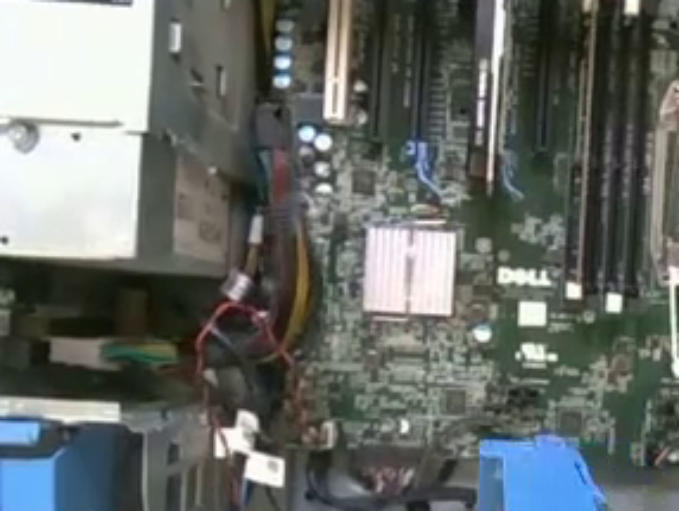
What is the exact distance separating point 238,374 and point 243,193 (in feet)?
0.31

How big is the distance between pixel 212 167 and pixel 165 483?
0.444ft

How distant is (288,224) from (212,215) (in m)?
0.04

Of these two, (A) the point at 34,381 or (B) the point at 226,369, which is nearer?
(A) the point at 34,381

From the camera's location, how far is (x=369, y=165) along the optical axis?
472 mm

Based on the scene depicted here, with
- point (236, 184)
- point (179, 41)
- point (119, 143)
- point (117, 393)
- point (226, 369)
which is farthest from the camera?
point (236, 184)

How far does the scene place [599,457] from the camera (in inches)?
17.64

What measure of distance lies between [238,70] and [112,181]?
0.429 ft

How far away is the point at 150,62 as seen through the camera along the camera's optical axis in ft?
1.11

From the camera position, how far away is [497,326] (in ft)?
1.50

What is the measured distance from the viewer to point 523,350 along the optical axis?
1.495 feet

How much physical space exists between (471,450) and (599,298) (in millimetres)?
99

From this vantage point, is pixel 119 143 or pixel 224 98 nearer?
pixel 119 143

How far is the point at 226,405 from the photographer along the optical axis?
1.393 ft

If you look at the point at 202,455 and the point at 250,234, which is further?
the point at 250,234

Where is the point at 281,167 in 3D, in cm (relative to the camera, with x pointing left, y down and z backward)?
(2.3, -3.6, -40.5)

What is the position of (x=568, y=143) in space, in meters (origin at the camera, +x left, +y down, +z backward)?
(-0.114, -0.055, -0.459)

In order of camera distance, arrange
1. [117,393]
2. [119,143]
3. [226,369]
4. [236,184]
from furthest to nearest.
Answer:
[236,184]
[226,369]
[117,393]
[119,143]

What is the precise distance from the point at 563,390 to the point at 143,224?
22.5 cm

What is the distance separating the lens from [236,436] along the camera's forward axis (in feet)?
1.37

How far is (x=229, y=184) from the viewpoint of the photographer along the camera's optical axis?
45.1 cm

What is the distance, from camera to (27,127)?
0.34 meters

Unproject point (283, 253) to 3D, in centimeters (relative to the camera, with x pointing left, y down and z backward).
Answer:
(2.2, 0.0, -40.3)
